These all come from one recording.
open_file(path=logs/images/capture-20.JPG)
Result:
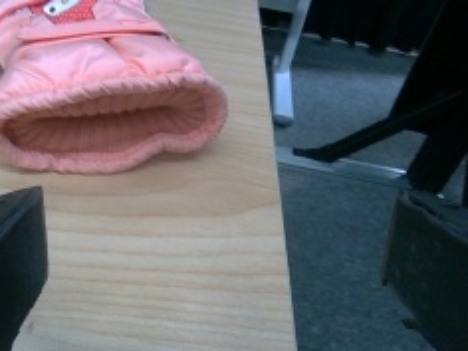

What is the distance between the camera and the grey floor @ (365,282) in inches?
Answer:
40.1
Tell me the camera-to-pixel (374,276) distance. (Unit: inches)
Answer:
40.9
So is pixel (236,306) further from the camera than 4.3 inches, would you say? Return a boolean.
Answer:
true
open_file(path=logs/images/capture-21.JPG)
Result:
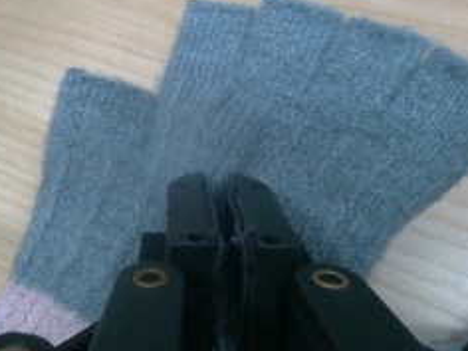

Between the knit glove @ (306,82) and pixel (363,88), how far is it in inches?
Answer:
0.5
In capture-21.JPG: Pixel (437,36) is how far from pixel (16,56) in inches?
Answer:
6.8
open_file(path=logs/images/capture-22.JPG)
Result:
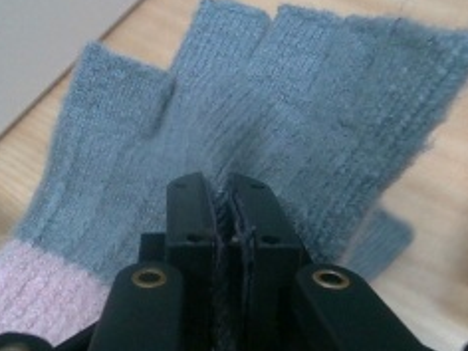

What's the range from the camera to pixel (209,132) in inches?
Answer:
4.1
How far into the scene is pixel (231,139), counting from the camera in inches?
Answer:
4.1
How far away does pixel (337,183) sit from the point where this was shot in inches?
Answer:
3.9
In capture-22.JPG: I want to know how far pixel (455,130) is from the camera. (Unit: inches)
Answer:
9.4
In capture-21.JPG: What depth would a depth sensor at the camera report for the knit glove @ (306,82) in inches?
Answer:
4.3
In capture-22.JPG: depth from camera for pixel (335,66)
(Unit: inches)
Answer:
4.4
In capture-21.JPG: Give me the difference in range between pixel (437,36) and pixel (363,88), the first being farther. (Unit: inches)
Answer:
2.9
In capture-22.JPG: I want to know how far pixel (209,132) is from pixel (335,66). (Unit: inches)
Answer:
1.4
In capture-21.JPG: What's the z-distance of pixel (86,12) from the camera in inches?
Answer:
7.5
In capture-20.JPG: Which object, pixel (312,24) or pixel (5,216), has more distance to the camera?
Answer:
pixel (312,24)
